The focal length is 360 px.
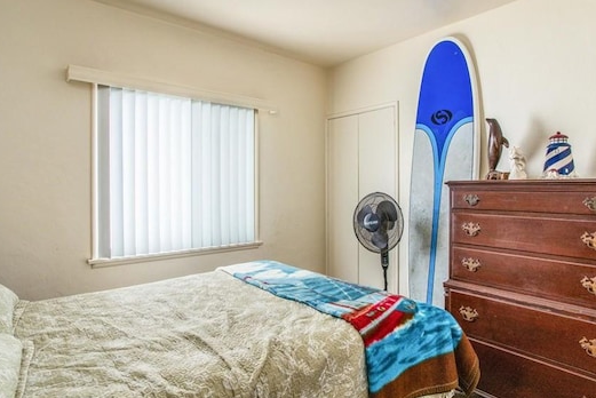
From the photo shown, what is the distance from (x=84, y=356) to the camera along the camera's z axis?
1286mm

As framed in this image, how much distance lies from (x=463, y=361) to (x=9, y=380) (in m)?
1.66

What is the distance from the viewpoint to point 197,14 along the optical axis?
8.84ft

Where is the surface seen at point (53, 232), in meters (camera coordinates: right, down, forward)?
(-1.60, 0.22, 2.42)

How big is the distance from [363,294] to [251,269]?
2.94ft

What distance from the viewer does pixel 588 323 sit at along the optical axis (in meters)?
1.66

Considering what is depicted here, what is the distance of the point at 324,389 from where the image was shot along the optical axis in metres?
1.27

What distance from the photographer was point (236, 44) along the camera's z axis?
10.4 ft

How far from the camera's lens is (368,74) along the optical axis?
3.45m

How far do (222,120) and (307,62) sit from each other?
1.18m

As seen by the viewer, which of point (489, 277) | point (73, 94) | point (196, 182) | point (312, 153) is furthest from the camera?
point (312, 153)

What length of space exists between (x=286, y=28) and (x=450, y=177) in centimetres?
176

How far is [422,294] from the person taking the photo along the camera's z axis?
2960 mm

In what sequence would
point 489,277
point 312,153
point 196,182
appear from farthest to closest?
1. point 312,153
2. point 196,182
3. point 489,277

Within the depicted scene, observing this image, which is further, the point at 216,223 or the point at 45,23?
the point at 216,223

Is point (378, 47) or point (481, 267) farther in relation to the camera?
point (378, 47)

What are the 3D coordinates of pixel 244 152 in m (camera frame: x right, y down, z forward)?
(-0.48, -0.42, 3.26)

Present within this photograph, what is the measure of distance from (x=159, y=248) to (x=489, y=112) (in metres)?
2.69

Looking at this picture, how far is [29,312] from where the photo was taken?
1746 millimetres

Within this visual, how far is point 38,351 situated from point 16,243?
4.24ft

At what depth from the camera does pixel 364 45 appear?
3.22 metres

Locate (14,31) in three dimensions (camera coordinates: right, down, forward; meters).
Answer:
(-1.74, -1.03, 2.28)

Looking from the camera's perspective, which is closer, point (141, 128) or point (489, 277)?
point (489, 277)
